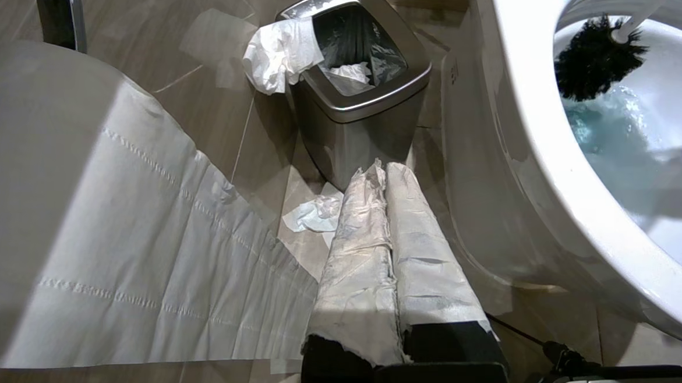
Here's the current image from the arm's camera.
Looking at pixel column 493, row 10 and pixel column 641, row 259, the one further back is pixel column 493, row 10.
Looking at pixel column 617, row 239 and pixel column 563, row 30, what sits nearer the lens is pixel column 617, row 239.
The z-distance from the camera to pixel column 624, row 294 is 300 mm.
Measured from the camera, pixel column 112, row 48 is 270 mm away.
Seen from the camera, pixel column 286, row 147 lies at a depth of 811 mm.
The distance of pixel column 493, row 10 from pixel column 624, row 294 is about 321 mm.
